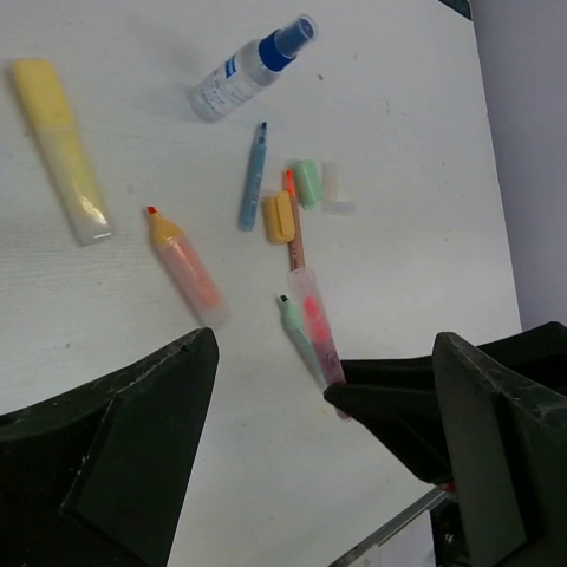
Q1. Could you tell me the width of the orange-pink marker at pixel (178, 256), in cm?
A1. around 2.4 centimetres

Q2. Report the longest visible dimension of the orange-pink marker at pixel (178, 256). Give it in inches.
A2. around 4.1 inches

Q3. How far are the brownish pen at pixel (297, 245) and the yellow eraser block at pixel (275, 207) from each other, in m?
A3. around 0.042 metres

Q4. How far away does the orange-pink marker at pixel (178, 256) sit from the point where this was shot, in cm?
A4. around 34.5 centimetres

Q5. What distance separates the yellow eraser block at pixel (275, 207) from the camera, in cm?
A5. around 41.2 centimetres

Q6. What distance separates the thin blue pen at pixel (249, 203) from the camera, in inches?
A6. around 15.7 inches

